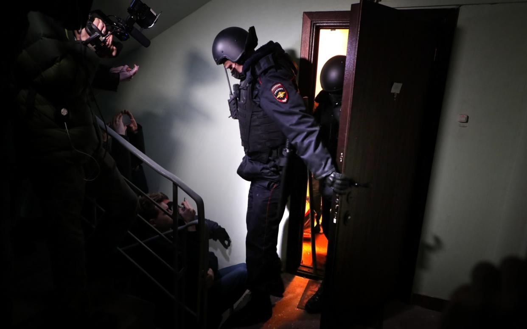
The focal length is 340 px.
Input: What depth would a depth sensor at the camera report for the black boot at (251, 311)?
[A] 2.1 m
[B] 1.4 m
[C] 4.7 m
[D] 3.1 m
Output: A
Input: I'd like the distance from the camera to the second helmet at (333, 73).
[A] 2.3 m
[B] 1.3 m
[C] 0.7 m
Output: A
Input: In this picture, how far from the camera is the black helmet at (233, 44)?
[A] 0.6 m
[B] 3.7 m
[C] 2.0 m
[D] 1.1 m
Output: C
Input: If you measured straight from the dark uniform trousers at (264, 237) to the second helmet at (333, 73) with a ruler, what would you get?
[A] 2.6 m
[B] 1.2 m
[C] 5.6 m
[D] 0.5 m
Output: B
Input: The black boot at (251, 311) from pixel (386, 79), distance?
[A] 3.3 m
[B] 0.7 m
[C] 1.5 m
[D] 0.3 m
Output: C
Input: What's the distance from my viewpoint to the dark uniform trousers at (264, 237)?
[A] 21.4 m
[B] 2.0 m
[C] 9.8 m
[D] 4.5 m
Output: B
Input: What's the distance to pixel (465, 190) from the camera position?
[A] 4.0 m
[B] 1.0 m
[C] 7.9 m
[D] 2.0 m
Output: D
